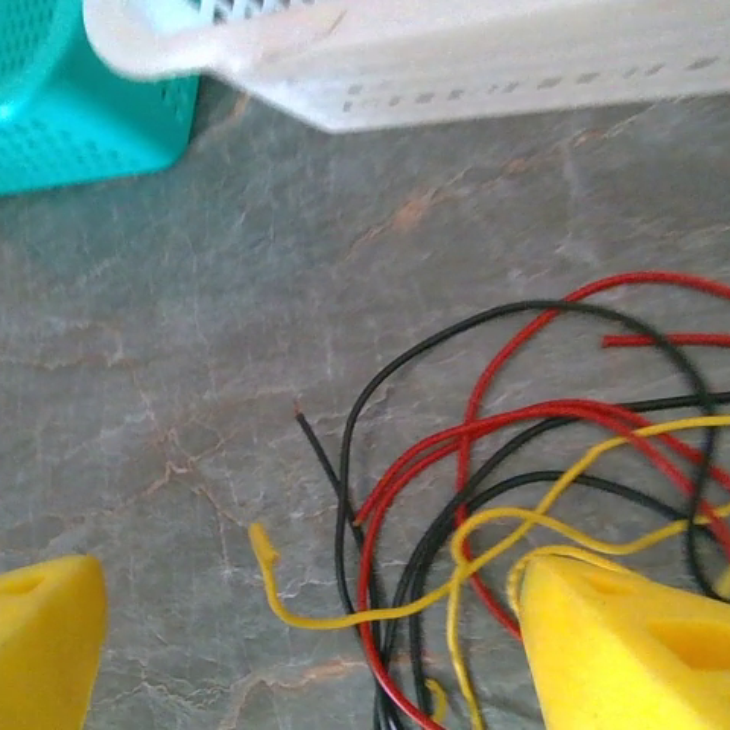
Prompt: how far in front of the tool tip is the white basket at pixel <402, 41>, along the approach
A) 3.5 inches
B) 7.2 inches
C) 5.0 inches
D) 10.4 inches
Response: A

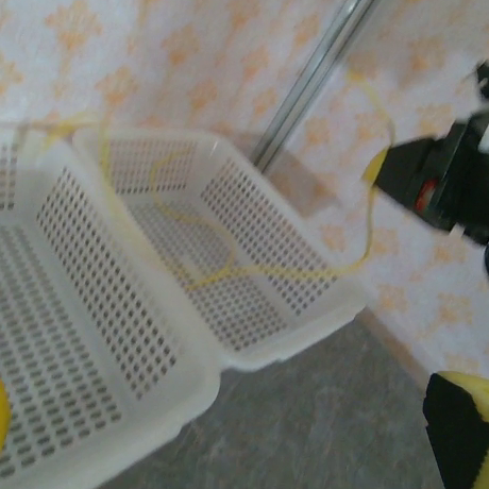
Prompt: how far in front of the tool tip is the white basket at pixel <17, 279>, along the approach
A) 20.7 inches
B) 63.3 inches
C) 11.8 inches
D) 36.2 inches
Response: C

